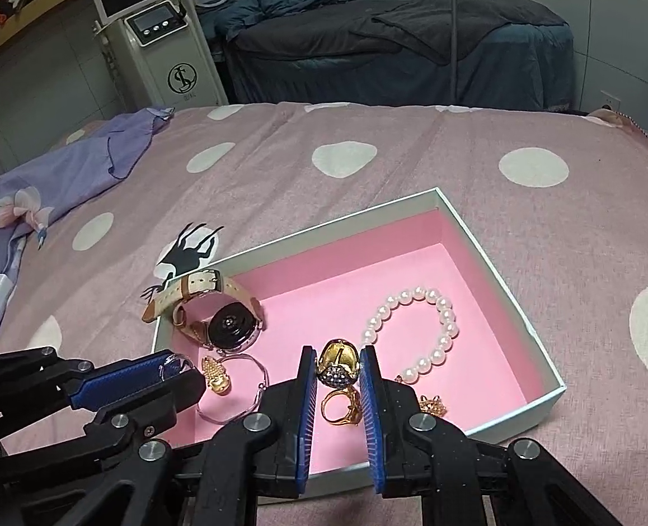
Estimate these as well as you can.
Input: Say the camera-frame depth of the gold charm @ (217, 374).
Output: approximately 0.21 metres
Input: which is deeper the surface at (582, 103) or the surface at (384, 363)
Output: the surface at (582, 103)
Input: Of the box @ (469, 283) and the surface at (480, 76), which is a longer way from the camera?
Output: the surface at (480, 76)
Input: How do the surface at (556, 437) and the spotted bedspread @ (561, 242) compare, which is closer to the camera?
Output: the surface at (556, 437)
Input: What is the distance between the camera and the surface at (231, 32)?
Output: approximately 1.40 metres
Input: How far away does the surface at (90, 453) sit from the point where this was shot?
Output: approximately 0.07 metres
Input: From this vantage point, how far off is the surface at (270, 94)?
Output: approximately 1.43 metres
